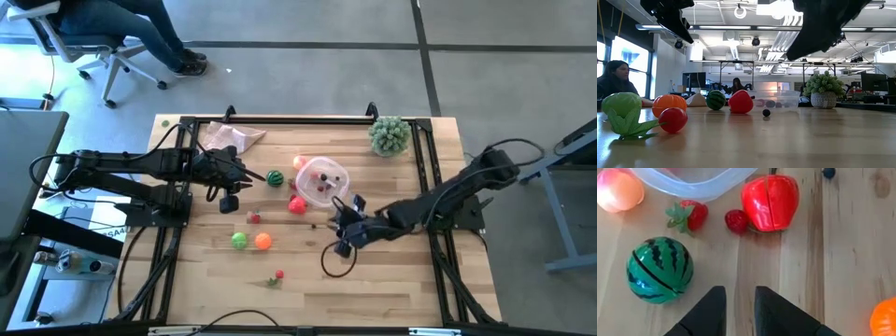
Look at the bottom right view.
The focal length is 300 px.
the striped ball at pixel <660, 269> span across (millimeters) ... 59
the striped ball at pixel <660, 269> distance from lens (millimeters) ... 251
